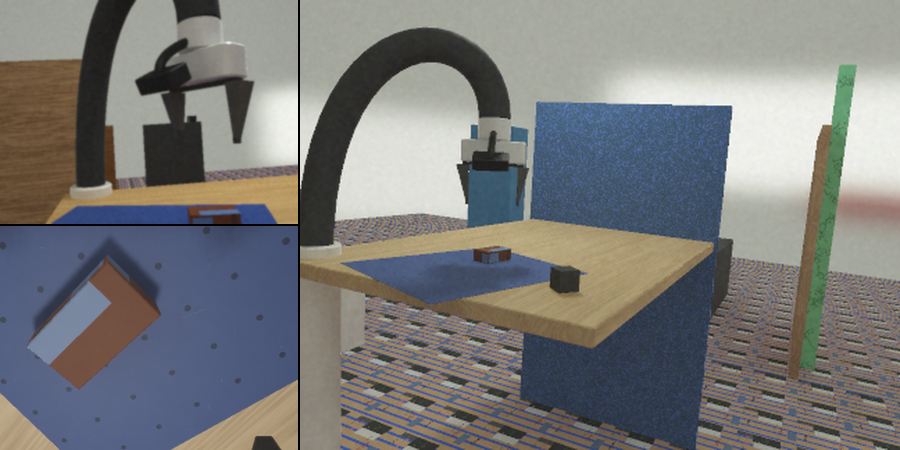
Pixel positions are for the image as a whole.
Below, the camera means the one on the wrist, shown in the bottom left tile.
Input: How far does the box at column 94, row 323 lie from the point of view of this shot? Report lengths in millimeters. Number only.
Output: 175
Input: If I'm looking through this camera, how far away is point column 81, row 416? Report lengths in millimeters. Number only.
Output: 226
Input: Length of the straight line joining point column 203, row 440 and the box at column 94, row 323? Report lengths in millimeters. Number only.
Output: 130
